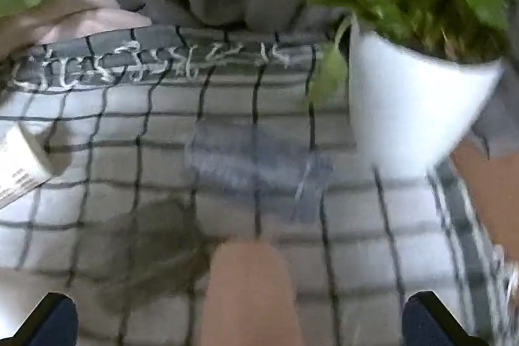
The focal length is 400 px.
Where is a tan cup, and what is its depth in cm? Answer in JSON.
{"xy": [252, 321], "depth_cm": 24.2}
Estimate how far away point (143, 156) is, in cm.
41.2
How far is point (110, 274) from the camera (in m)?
0.334
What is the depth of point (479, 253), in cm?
31.5
